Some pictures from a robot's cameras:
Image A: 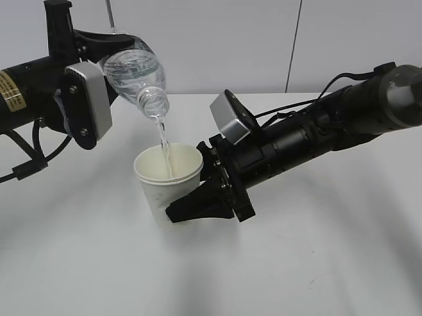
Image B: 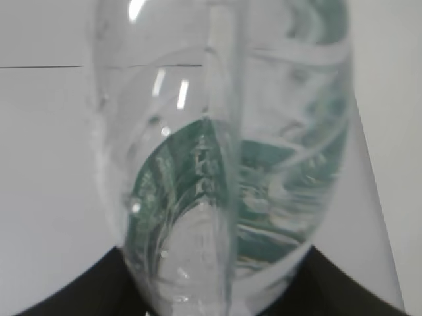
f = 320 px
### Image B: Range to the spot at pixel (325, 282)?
0.078 m

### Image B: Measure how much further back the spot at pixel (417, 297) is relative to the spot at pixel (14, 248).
0.051 m

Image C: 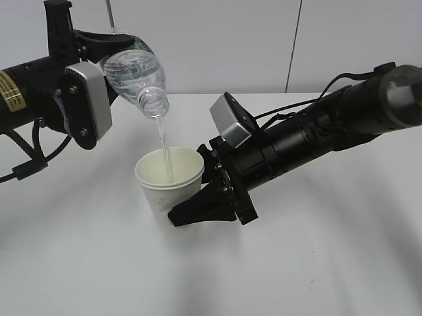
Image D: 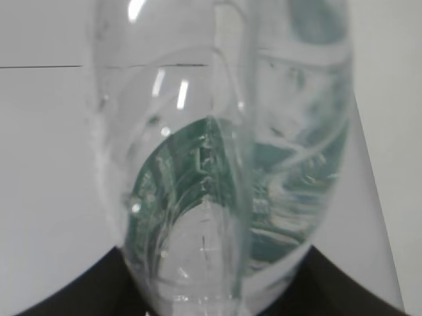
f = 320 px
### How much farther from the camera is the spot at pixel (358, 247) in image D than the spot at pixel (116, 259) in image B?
0.334 m

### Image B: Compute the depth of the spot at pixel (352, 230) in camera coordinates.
0.419 m

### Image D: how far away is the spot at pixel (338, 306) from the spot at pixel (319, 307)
0.005 m

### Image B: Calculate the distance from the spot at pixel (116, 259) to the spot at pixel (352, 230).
0.399 m

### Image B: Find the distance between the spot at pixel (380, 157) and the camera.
0.414 m

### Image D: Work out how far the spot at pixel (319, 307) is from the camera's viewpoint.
0.072 m

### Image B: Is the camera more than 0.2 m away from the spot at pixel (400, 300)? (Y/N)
Y

